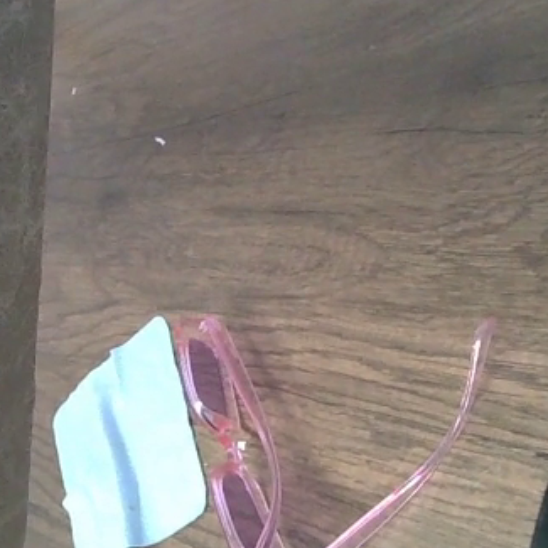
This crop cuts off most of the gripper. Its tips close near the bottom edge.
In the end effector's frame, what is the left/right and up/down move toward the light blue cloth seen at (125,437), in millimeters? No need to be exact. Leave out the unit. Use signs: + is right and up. (-66, -195)
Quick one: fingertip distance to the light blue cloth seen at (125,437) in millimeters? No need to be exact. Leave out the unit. 339
